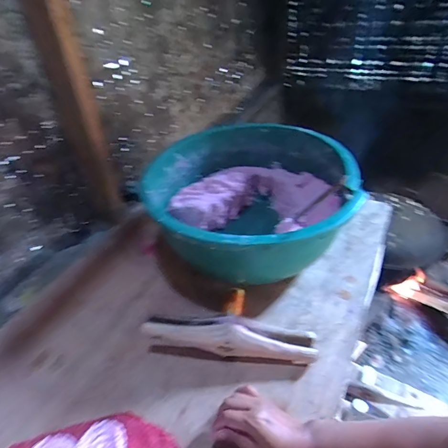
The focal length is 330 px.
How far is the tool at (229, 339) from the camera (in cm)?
57.8
